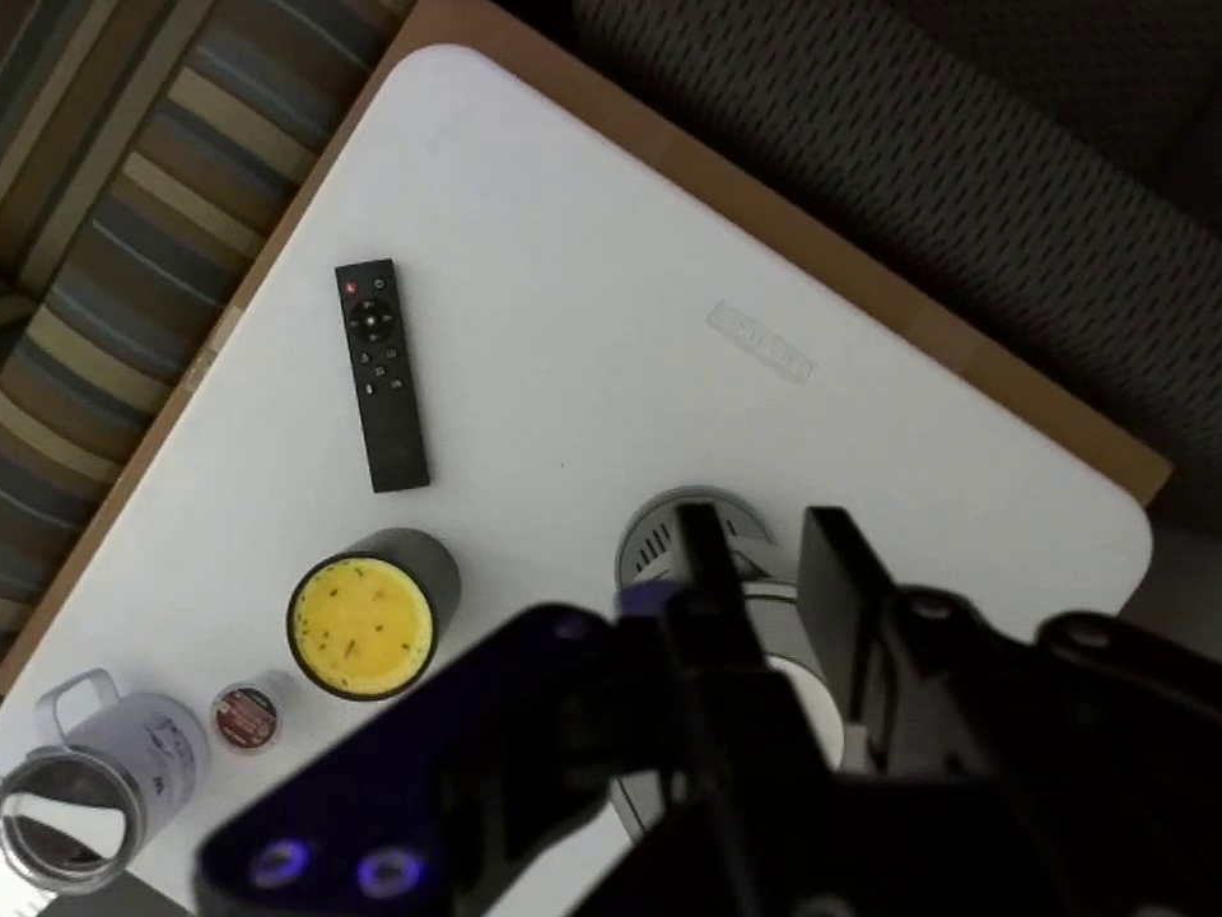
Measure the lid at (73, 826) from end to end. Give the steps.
Real span ≈ 8.7 cm
Edge pixels: (15, 768), (120, 873)
Span in the image = √((120 - 15)² + (873 - 768)²) = 148 px
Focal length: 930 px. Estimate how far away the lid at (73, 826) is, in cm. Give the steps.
Depth = focal length × real span / span in the image = 930 × 8.7 / 148 = 54.7 cm
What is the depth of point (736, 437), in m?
0.626
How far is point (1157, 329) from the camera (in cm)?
67.1
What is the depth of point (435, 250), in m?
0.620
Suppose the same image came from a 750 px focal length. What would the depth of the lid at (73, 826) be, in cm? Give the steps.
Depth = focal length × real span / span in the image = 750 × 8.7 / 148 = 44.1 cm
